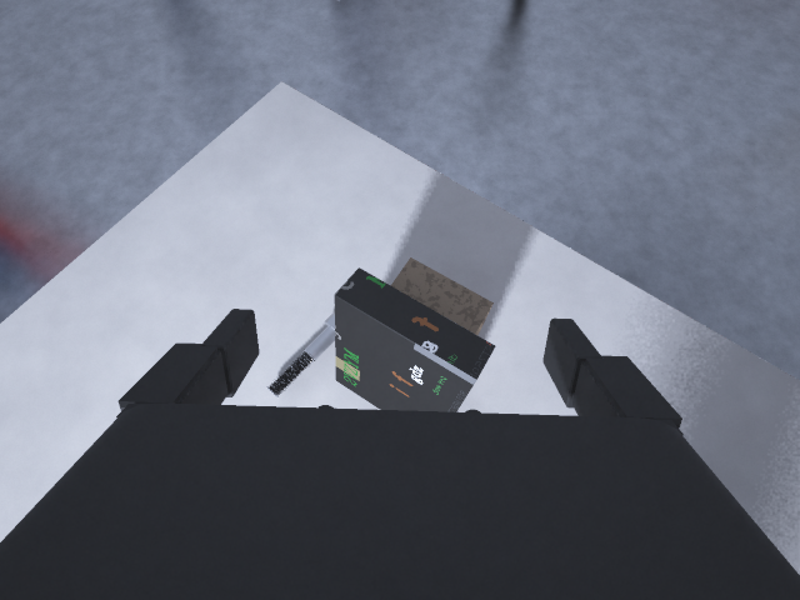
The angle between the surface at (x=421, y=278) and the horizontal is 0 degrees.
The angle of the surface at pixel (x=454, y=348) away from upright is 76 degrees.
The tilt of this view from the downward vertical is 23 degrees.
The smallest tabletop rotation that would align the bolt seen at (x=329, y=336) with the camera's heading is 44 degrees.
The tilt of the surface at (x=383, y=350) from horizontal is 76 degrees.
